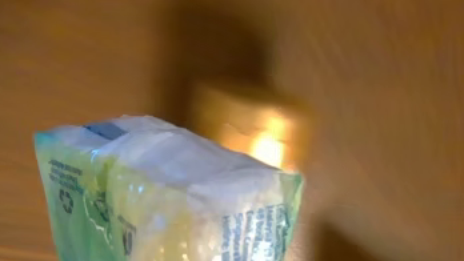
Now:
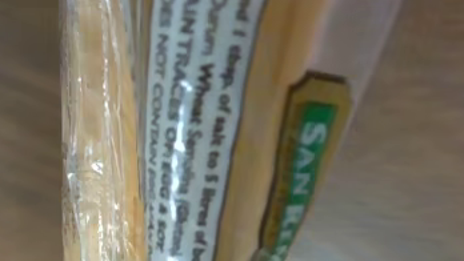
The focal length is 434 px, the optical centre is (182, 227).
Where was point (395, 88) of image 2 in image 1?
out of view
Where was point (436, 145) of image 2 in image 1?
out of view
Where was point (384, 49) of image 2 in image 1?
out of view
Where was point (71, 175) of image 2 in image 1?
out of view
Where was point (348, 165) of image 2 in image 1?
out of view
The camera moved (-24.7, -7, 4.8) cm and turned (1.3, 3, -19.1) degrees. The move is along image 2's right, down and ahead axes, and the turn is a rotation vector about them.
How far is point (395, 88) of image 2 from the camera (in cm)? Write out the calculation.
Match in image 1: out of view, so can't triangulate
Estimated depth ≈ 12.1 cm
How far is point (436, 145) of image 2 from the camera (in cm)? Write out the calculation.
Match in image 1: out of view, so can't triangulate
Estimated depth ≈ 12.8 cm
